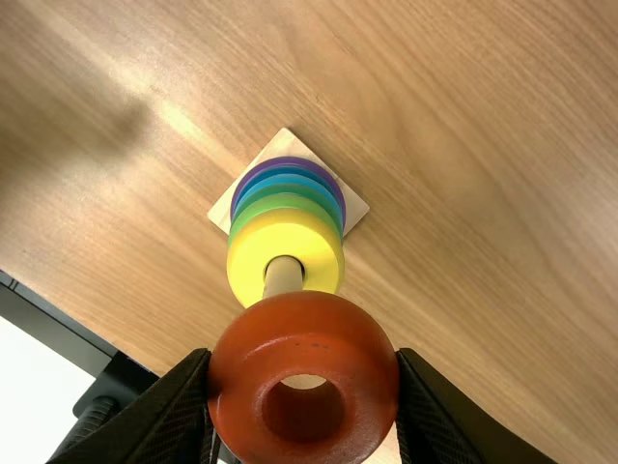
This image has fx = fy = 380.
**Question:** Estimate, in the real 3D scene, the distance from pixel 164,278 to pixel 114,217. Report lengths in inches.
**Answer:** 2.3

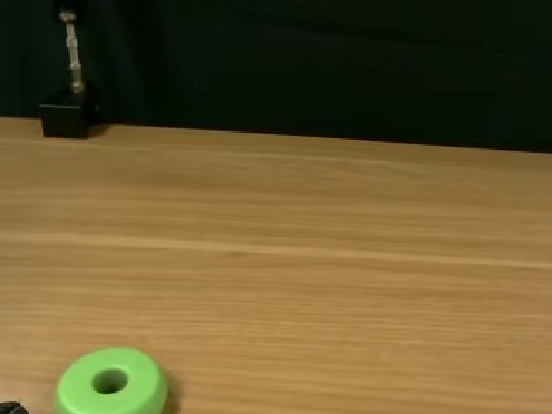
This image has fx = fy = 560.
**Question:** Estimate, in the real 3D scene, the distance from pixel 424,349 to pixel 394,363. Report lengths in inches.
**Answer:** 1.0

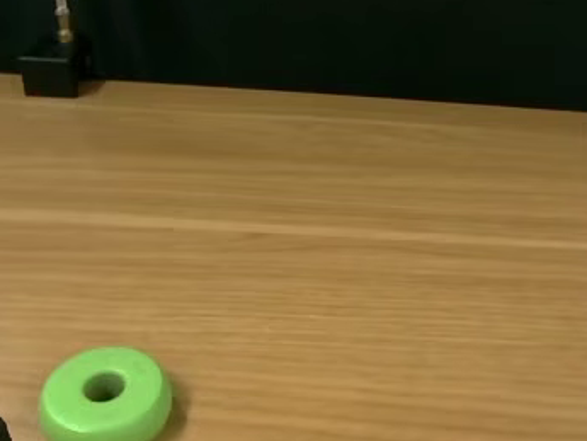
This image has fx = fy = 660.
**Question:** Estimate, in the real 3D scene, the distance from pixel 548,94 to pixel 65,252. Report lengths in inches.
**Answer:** 20.9

